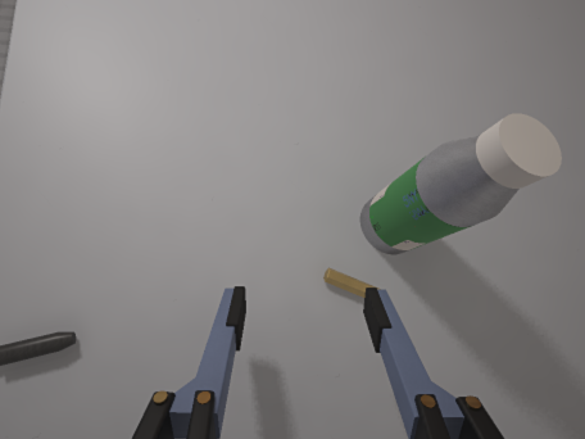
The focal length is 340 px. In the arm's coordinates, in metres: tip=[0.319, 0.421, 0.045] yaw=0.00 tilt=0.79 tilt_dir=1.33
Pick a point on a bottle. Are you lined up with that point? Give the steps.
Bottle: pixel (459, 185)
Where the gripper would land, going straight down: (288, 304)
Error right in the image ≈ 0.061 m
Error up in the image ≈ 0.048 m
Image right, in the arm's axes = (cos(yaw), sin(yaw)) = (cos(0.00), sin(0.00)) = (1.000, 0.000)
Image up, in the arm's axes = (-sin(yaw), cos(yaw)) = (0.000, 1.000)
Move = error right * image right + error up * image up = 0.061 * (1.000, 0.000) + 0.048 * (0.000, 1.000) = (0.061, 0.048) m
Target = tip + move = (0.319, 0.421) + (0.061, 0.048) = (0.380, 0.469) m
Length of the move = sqrt(0.061^2 + 0.048^2) = 0.078 m
Lined up (within 0.02 m)? 0.078 >= 0.02, so no
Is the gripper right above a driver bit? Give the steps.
Driver bit: pixel (347, 283)
Where the gripper would land, going straight down: (288, 304)
Error right in the image ≈ 0.037 m
Error up in the image ≈ 0.013 m
Image right, in the arm's axes = (cos(yaw), sin(yaw)) = (cos(0.00), sin(0.00)) = (1.000, 0.000)
Image up, in the arm's axes = (-sin(yaw), cos(yaw)) = (0.000, 1.000)
Move = error right * image right + error up * image up = 0.037 * (1.000, 0.000) + 0.013 * (0.000, 1.000) = (0.037, 0.013) m
Target = tip + move = (0.319, 0.421) + (0.037, 0.013) = (0.356, 0.434) m
Length of the move = sqrt(0.037^2 + 0.013^2) = 0.039 m
Lined up (within 0.02 m)? 0.039 >= 0.02, so no
